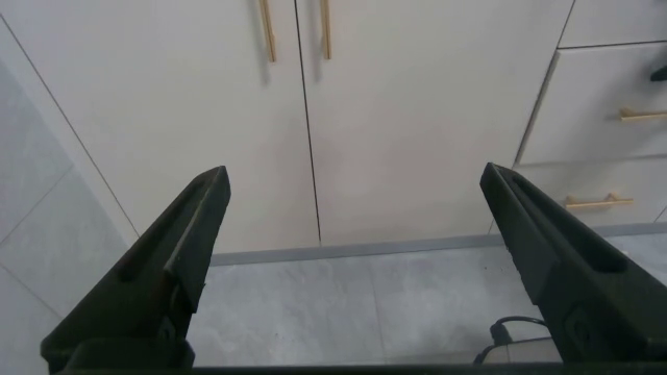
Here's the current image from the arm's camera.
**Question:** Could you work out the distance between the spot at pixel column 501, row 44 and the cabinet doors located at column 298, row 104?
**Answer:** The spot at pixel column 501, row 44 and the cabinet doors located at column 298, row 104 sit about 34.2 centimetres from each other.

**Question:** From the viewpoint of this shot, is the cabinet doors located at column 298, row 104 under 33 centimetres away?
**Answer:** no

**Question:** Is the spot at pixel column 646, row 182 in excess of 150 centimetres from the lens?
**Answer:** no

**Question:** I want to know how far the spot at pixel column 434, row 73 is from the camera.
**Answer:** In this image, the depth of the spot at pixel column 434, row 73 is roughly 55.4 centimetres.

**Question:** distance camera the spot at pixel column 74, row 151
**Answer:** The distance between the lens and the spot at pixel column 74, row 151 is 58.0 centimetres.

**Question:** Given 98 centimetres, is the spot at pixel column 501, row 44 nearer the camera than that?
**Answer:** yes

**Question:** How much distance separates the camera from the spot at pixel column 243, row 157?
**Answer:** The camera is separated from the spot at pixel column 243, row 157 by 63.0 centimetres.

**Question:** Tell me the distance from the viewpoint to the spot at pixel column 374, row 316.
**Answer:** In camera coordinates, the spot at pixel column 374, row 316 has a depth of 81.1 centimetres.

